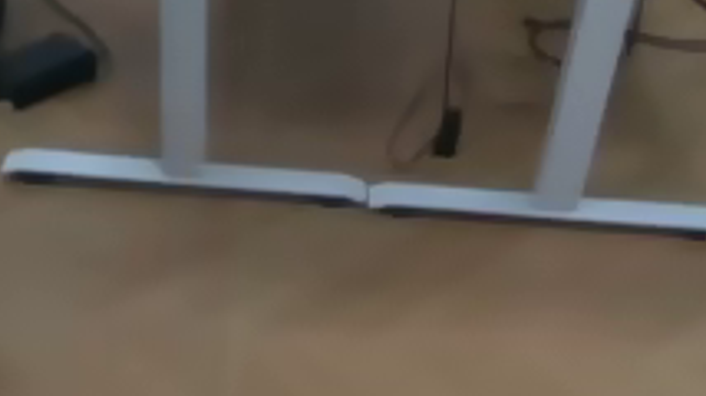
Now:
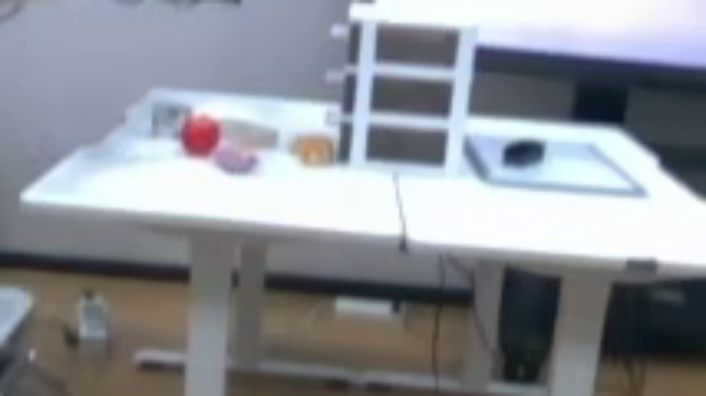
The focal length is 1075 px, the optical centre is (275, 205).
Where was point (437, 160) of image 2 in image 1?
out of view
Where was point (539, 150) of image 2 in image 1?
out of view
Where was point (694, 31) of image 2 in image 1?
out of view
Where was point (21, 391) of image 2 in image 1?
out of view
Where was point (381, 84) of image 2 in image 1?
out of view
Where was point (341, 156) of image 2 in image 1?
out of view
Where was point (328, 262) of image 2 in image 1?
out of view
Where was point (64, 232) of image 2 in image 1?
out of view
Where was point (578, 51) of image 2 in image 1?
out of view
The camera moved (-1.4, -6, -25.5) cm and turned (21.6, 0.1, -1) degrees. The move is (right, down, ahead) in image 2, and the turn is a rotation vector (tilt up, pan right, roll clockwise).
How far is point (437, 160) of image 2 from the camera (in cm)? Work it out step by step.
Match in image 1: out of view, so can't triangulate
Estimated depth ≈ 201.4 cm
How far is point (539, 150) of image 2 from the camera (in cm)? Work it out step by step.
Match in image 1: out of view, so can't triangulate
Estimated depth ≈ 214.5 cm
